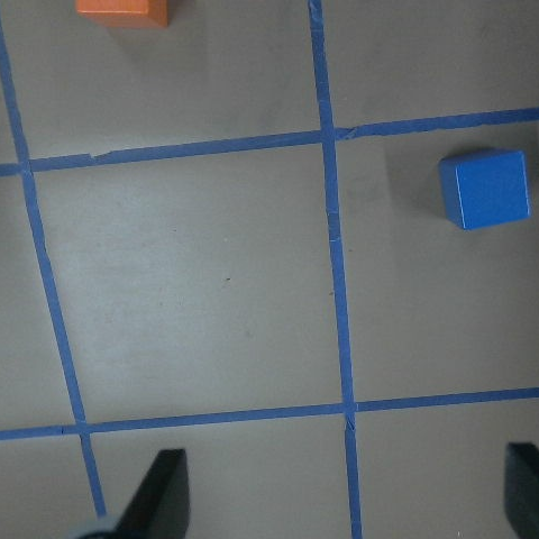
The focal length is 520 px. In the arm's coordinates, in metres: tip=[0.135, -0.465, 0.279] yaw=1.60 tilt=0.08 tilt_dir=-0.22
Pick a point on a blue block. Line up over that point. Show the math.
Blue block: pixel (485, 191)
Going straight down, the gripper lands at: (325, 274)
Gap right in the picture ≈ 0.114 m
Gap up in the picture ≈ 0.069 m
Picture right, in the arm's axes = (cos(yaw), sin(yaw)) = (cos(1.60), sin(1.60)) = (-0.029, 1.000)
Picture up, in the arm's axes = (-sin(yaw), cos(yaw)) = (-1.000, -0.029)
Move = gap right × picture right + gap up × picture up = 0.114 × (-0.029, 1.000) + 0.069 × (-1.000, -0.029) = (-0.072, 0.112) m
Target = tip + move = (0.135, -0.465) + (-0.072, 0.112) = (0.063, -0.353) m
Distance to move = √((-0.072)² + 0.112²) = 0.133 m
Lined up already (within 0.02 m)? 0.133 ≥ 0.02, so no
